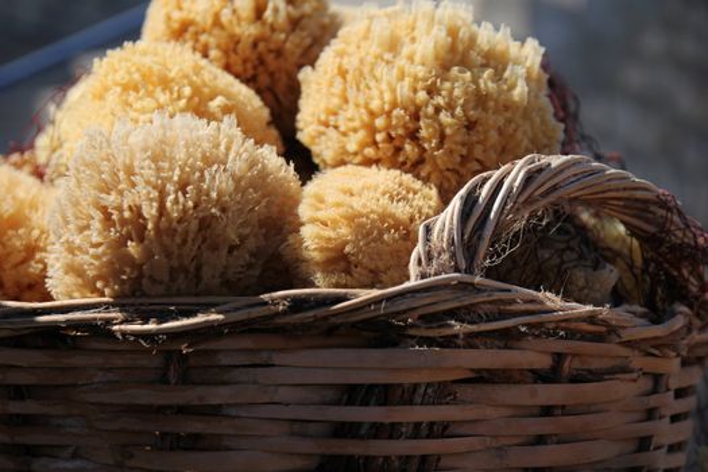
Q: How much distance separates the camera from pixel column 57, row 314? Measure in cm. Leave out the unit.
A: 74.2
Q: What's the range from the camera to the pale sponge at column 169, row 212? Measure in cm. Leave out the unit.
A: 75.7
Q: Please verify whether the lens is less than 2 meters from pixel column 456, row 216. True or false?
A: true
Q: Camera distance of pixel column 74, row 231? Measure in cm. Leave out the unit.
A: 76.5
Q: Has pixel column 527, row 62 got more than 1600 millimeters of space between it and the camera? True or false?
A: false
